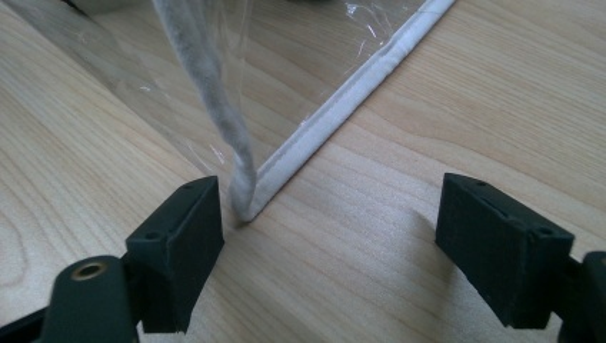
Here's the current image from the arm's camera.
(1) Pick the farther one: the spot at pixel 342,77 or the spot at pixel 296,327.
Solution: the spot at pixel 342,77
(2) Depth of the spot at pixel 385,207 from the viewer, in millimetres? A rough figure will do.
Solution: 109 mm
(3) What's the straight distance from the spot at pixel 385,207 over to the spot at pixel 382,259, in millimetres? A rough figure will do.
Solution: 18 mm
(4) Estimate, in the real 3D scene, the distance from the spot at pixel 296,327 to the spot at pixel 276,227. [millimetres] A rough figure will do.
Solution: 31 mm
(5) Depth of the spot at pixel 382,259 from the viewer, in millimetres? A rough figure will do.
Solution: 100 mm
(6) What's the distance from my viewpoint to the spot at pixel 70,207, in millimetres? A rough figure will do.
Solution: 108 mm
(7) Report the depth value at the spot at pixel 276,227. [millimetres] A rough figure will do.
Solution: 105 mm
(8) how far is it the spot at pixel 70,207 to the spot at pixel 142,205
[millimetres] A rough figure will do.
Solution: 25 mm
